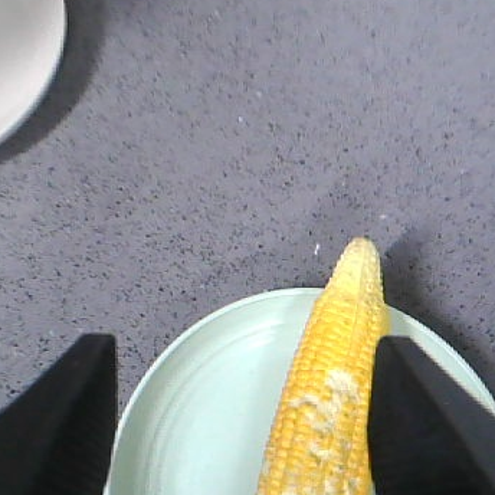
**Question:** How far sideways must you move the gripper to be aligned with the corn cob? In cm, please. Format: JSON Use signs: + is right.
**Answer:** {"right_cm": 3}

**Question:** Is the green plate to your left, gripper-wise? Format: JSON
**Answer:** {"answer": true}

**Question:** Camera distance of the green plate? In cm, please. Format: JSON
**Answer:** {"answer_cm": 36}

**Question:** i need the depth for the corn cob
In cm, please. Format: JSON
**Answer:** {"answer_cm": 30}

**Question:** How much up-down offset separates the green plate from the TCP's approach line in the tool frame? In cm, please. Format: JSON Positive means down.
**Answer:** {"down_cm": 16}

